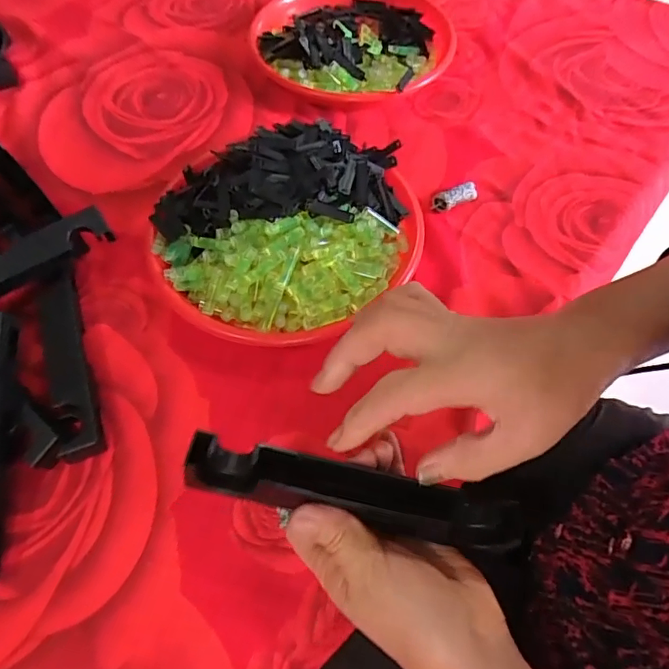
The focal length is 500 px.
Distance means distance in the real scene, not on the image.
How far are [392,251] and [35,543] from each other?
37.2 centimetres

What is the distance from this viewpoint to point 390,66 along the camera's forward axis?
599 millimetres

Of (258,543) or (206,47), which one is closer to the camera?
(258,543)

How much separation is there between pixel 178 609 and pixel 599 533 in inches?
11.90

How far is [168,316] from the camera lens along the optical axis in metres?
0.46

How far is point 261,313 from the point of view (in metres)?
0.43

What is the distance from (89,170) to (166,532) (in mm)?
401

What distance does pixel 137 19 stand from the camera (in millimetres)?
688

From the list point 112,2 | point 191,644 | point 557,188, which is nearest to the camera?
point 191,644

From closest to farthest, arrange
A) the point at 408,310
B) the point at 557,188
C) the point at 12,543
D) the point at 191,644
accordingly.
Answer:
the point at 408,310 → the point at 191,644 → the point at 12,543 → the point at 557,188

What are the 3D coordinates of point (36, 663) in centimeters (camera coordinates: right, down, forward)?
(-20.2, 22.2, 33.8)

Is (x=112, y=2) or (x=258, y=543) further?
(x=112, y=2)

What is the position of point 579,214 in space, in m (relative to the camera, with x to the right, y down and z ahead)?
(0.255, -0.125, 0.521)

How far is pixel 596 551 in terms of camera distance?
0.35 meters

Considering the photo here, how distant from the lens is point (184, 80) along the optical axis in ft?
2.07

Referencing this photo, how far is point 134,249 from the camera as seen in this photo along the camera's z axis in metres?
0.49

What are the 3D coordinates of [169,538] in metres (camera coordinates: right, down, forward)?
(-0.121, 0.149, 0.367)

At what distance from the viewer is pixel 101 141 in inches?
22.47

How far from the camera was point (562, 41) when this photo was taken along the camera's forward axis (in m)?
0.68

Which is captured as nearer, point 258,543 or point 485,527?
point 485,527

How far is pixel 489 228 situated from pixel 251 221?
9.36 inches

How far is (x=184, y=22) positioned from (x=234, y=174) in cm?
39.9

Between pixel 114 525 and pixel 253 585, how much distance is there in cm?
11.6
